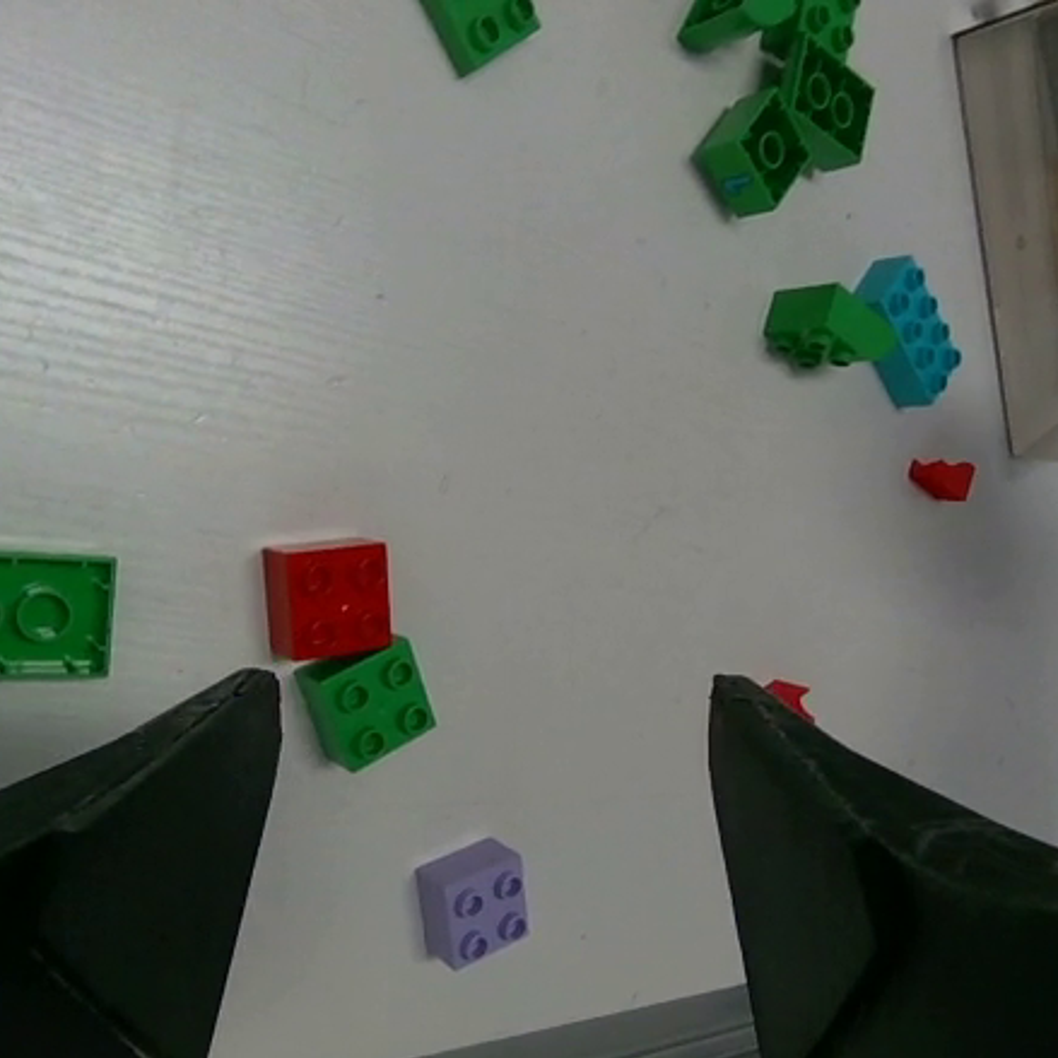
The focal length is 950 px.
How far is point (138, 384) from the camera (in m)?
0.252
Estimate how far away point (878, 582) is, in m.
0.466
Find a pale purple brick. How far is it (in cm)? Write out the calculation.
Position in the image: (475, 885)
Edges: (425, 924), (522, 881)
Size in the image = sqrt((522 - 425)^2 + (924 - 881)^2) = 106 px
Physical size: about 3.6 cm
Depth = focal length * physical size / size in the image = 950 * 3.6 / 106 = 32.3 cm
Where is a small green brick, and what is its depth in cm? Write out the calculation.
Position in the image: (753, 155)
Edges: (725, 110), (783, 197)
Size in the image = sqrt((783 - 725)^2 + (197 - 110)^2) = 105 px
Physical size: about 3.9 cm
Depth = focal length * physical size / size in the image = 950 * 3.9 / 105 = 35.3 cm
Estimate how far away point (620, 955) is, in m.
0.389
